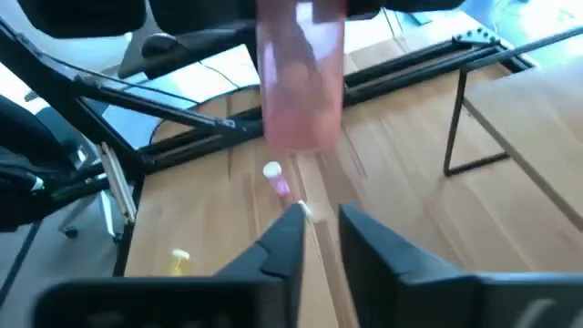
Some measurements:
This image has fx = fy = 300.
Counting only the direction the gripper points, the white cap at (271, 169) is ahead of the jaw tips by 13 in.
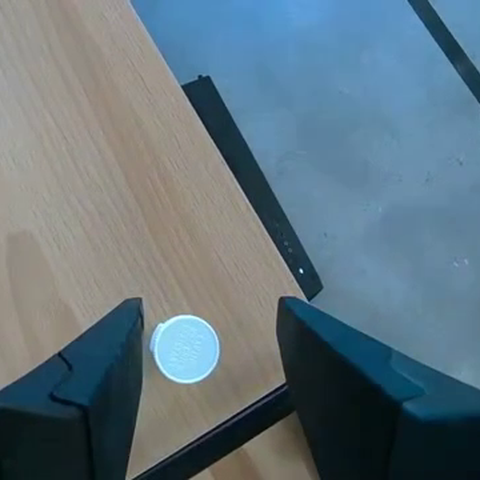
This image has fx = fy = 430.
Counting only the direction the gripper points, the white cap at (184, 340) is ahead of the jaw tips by 2 in.
